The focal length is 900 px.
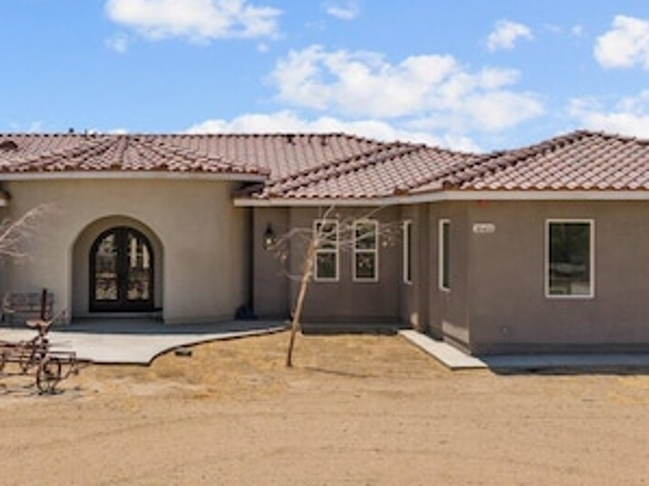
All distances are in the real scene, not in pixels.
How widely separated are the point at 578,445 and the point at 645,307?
6.95m

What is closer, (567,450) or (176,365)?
(567,450)

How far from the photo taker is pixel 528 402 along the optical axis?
12.6 metres

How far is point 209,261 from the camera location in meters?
19.9

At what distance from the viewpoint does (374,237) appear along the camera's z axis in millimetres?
20449

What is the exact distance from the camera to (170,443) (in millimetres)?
9861

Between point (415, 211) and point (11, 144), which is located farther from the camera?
point (11, 144)

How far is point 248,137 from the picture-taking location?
92.7ft

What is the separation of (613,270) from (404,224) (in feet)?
16.8

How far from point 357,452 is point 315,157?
55.7 ft

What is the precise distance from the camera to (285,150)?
26873mm

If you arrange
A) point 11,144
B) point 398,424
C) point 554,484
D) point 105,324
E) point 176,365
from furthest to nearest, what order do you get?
point 11,144, point 105,324, point 176,365, point 398,424, point 554,484

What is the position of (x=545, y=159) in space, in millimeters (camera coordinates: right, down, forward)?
(4124, -1580, 17583)

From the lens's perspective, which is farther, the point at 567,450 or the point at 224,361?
the point at 224,361

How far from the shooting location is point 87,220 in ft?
62.5

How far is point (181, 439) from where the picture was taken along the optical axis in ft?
33.0

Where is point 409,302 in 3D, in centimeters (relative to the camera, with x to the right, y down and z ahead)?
(179, 129, 1989)

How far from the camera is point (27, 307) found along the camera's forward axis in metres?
18.9

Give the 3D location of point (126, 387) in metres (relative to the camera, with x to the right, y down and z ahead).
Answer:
(-2.94, 2.15, 13.18)

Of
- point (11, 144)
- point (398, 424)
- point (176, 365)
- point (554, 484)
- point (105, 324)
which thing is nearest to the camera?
point (554, 484)

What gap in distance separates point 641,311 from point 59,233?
11.6 meters

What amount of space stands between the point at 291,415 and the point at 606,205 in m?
7.78

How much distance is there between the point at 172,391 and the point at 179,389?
0.21m
